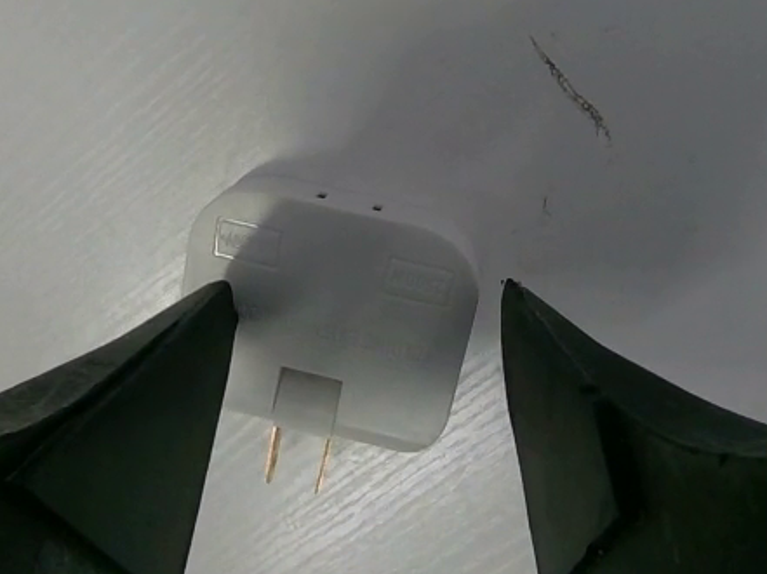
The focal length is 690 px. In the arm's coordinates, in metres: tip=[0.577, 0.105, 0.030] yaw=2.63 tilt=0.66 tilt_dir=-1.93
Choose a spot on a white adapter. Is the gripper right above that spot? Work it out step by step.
White adapter: at (353, 286)
Going straight down, the gripper lands at: (365, 302)
Gap right in the image: about -0.002 m
Gap up in the image: about 0.004 m
Image right, in the arm's axes = (cos(yaw), sin(yaw)) = (cos(2.63), sin(2.63)) = (-0.872, 0.490)
Image up, in the arm's axes = (-sin(yaw), cos(yaw)) = (-0.490, -0.872)
Move = gap right * image right + gap up * image up = -0.002 * (-0.872, 0.490) + 0.004 * (-0.490, -0.872) = (0.000, -0.004) m
Target = tip + move = (0.577, 0.105) + (0.000, -0.004) = (0.577, 0.101) m
Length of the move = sqrt(0.000^2 + (-0.004)^2) = 0.004 m
Lined up (within 0.02 m)? 0.004 < 0.02, so yes
